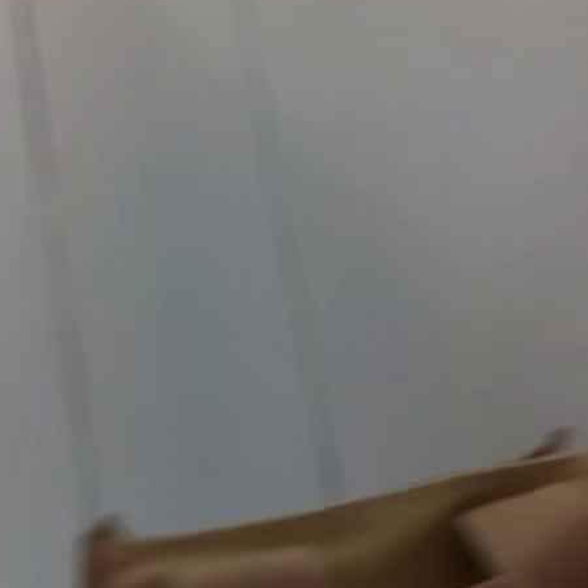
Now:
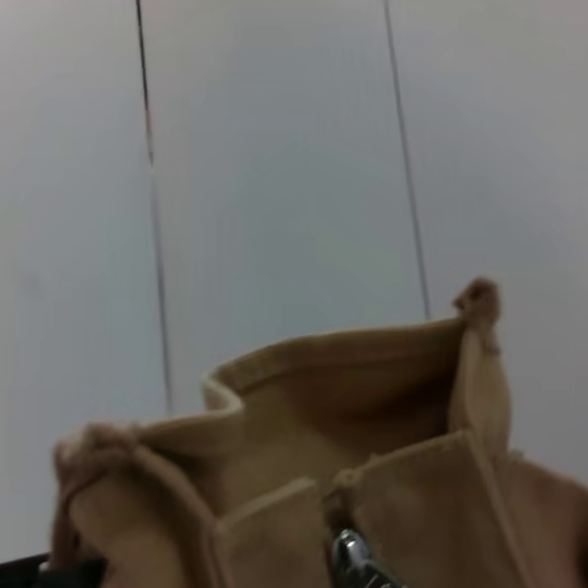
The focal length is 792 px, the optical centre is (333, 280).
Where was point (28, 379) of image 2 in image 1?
out of view
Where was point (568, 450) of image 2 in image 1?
[432, 451]
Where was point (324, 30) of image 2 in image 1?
[189, 80]
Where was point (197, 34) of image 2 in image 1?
[72, 84]
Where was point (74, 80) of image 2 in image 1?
out of view
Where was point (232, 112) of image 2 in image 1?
[114, 158]
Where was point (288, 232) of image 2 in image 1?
[177, 270]
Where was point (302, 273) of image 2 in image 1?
[195, 308]
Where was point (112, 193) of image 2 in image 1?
[7, 245]
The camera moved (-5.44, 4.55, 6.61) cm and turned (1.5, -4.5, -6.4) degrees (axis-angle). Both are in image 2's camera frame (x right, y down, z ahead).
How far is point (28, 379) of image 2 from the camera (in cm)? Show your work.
Same point in image 1: out of view, so can't triangulate
Estimated depth ≈ 86.1 cm
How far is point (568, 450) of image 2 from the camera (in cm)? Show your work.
Same point in image 1: (432, 451)
Lens distortion: small
Without the rotation = (432, 451) rotated by (-1.5, 4.5, 6.4) degrees = (475, 489)
Disparity in x = 475 − 568 = -93 px
Pixels from centre = 475 − 333 = 142 px
Depth = (focal length × move right − pixels from centre × move ahead) ÷ disparity = (792 × (-5.44) − 142 × 6.61) ÷ (-93) = (-4308.48 − 938.62) ÷ (-93) = -5247.1 ÷ (-93) = 56.4 cm
